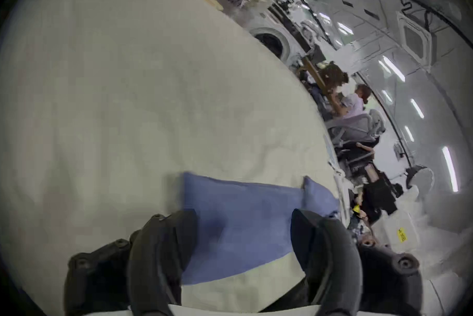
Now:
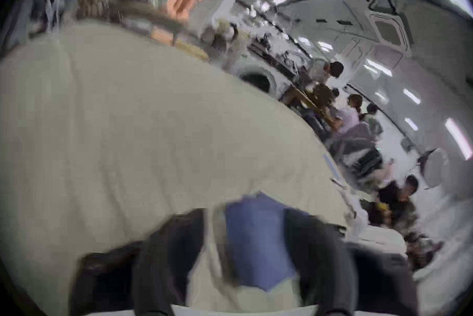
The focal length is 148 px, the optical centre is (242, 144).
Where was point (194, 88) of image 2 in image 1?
[209, 36]
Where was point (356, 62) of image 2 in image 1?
[371, 54]
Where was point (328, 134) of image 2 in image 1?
[330, 115]
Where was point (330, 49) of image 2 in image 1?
[349, 33]
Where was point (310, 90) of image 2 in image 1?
[322, 68]
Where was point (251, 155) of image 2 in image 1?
[262, 120]
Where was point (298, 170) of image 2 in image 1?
[302, 144]
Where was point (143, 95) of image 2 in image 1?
[151, 34]
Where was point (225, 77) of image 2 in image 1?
[241, 32]
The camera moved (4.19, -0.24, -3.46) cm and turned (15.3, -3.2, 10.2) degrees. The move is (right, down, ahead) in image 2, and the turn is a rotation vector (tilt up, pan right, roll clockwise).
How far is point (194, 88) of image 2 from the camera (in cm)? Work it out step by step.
In image 1: (209, 36)
Lens distortion: too large to triangulate
Estimated depth: about 45.0 cm
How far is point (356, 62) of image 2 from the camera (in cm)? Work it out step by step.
In image 1: (371, 54)
Lens distortion: too large to triangulate
Estimated depth: about 473.1 cm
